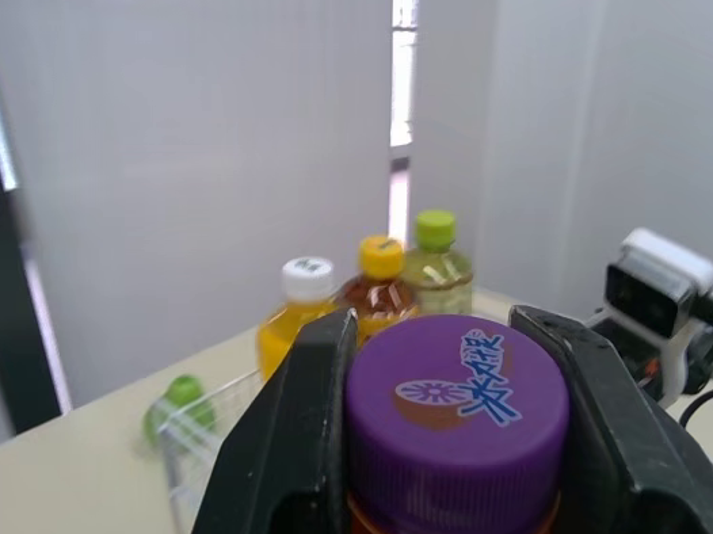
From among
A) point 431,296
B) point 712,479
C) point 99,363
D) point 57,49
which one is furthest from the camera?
point 99,363

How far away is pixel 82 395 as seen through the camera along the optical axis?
833 mm

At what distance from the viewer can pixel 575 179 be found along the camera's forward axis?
1012 mm

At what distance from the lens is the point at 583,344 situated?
7.6 cm

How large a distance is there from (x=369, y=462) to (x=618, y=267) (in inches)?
9.89

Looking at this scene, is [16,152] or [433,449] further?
[16,152]

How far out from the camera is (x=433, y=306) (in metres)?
0.394

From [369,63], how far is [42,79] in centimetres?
56.6

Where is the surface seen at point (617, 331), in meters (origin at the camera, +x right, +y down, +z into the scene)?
(0.154, 0.038, 0.305)

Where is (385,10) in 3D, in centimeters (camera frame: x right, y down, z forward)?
(5.7, -49.1, 101.8)

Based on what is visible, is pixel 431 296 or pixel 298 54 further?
pixel 298 54

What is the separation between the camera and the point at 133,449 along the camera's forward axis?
594mm

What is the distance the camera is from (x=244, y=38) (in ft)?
2.764

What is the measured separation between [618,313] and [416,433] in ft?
0.893

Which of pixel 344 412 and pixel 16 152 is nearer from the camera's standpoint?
pixel 344 412

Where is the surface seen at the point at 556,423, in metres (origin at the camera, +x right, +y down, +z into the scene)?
(0.025, 0.020, 0.065)

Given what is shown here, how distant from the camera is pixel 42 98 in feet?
2.230

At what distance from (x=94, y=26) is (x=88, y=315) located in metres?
0.398

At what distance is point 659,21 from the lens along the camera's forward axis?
85.9 centimetres

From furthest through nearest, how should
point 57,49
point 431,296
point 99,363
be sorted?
point 99,363
point 57,49
point 431,296

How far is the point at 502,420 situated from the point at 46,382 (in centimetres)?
86.0

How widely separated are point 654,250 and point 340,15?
0.829 metres

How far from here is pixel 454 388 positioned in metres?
0.072
